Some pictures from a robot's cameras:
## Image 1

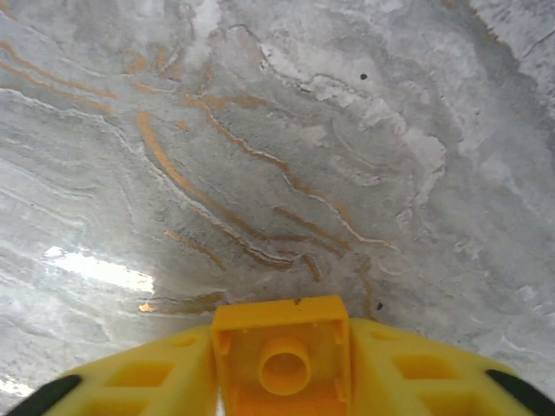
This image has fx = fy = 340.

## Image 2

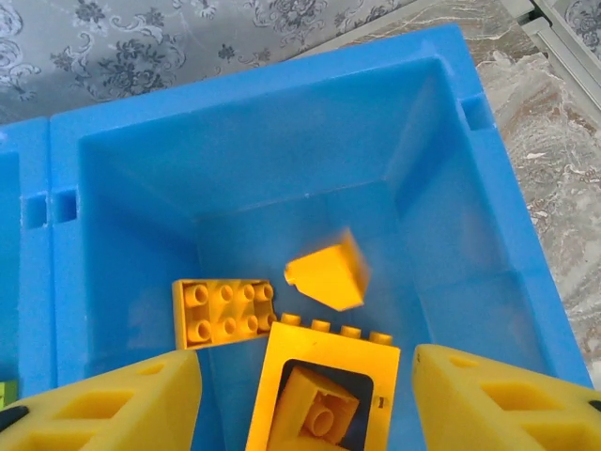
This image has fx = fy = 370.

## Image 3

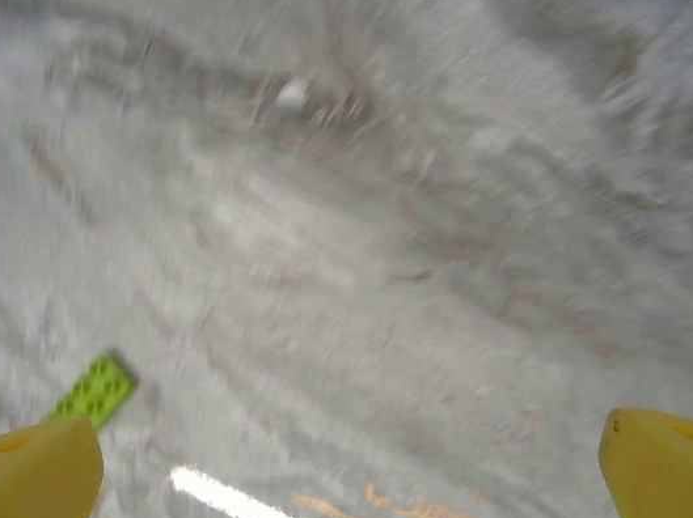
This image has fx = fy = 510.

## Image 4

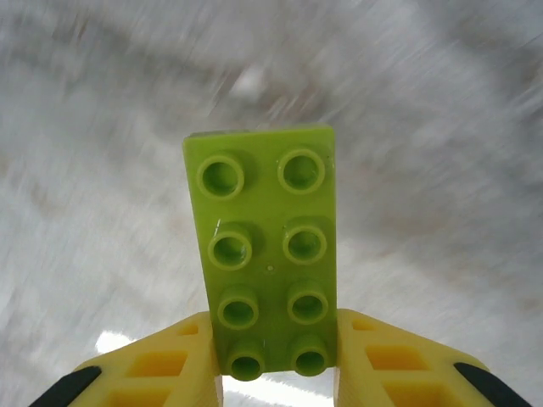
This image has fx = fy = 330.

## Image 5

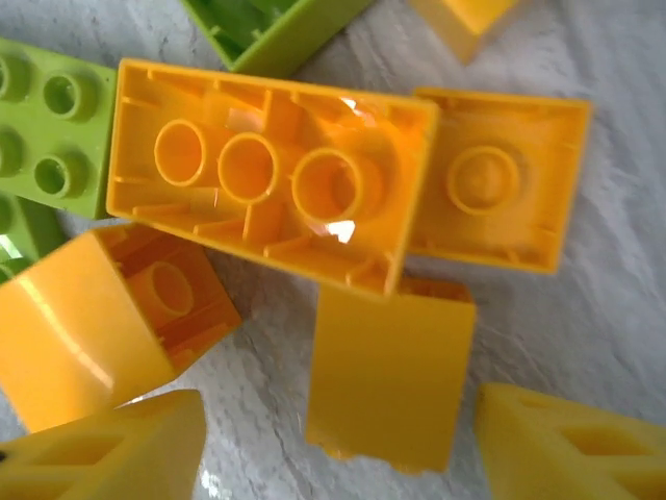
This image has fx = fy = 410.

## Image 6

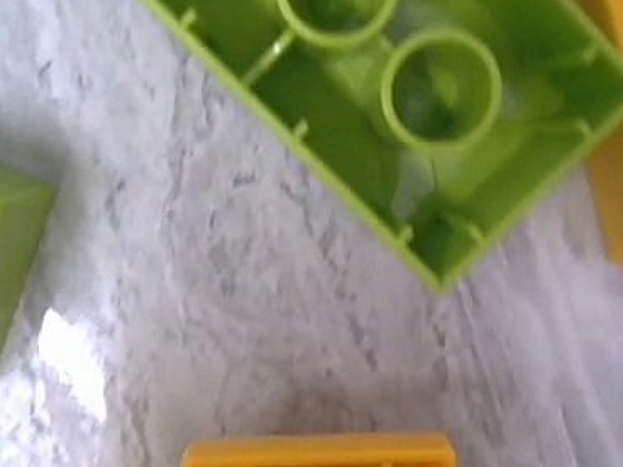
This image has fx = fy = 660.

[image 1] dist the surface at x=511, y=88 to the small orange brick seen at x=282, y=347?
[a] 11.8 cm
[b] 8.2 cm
[b] 8.2 cm
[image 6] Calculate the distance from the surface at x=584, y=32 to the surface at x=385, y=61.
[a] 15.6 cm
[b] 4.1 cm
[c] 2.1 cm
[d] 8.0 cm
[c] 2.1 cm
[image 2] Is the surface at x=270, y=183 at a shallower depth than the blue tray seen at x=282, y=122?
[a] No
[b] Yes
[a] No
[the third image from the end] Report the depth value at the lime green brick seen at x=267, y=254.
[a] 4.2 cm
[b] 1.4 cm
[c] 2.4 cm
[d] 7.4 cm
[d] 7.4 cm
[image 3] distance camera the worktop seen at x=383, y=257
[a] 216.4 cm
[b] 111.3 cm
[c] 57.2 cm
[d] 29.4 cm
[d] 29.4 cm
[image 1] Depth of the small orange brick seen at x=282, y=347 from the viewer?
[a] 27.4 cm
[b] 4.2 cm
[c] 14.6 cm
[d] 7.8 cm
[d] 7.8 cm
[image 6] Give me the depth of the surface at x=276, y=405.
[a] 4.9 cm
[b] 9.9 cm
[b] 9.9 cm
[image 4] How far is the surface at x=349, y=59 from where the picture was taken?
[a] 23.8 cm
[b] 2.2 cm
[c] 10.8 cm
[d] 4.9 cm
[a] 23.8 cm
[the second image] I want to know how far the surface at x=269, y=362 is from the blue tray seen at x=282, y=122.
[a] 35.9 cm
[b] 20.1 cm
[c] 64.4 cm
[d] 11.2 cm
[d] 11.2 cm
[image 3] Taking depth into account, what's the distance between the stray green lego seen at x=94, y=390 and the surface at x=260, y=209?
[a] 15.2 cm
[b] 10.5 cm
[a] 15.2 cm
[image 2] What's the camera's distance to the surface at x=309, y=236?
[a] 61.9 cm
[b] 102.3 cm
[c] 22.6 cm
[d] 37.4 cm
[c] 22.6 cm
